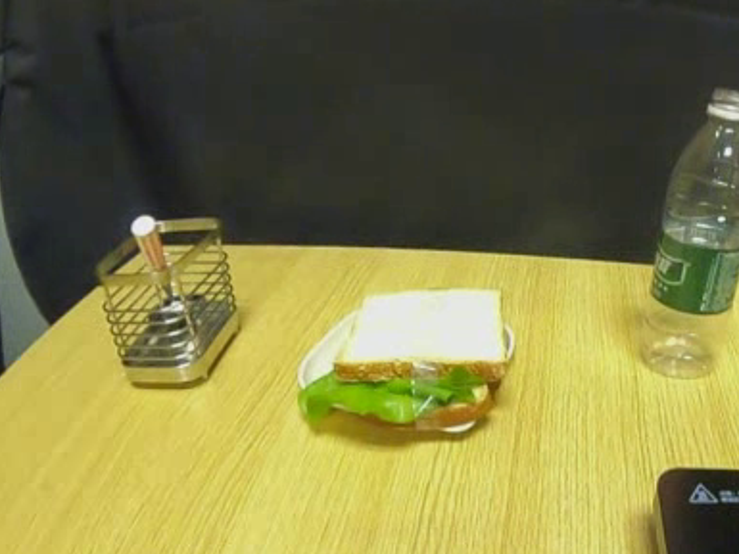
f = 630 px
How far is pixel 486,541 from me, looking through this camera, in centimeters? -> About 28.4 centimeters from the camera.
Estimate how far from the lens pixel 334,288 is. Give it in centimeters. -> I'd say 58.4 centimeters.
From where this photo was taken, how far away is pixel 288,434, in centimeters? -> About 39.2 centimeters from the camera.
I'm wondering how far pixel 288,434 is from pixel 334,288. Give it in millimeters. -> ~217 millimeters
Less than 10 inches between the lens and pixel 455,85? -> no
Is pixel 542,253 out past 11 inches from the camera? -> yes
